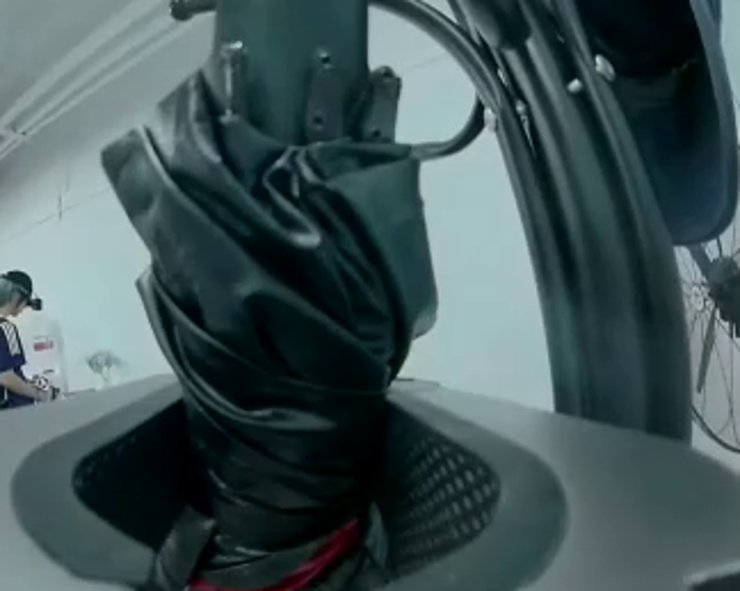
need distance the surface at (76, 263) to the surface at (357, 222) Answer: Around 276.7cm.
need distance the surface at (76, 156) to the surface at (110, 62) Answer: Around 99.7cm.
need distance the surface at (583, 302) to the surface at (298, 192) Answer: Around 12.3cm.
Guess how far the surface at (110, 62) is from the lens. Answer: Around 132.0cm.
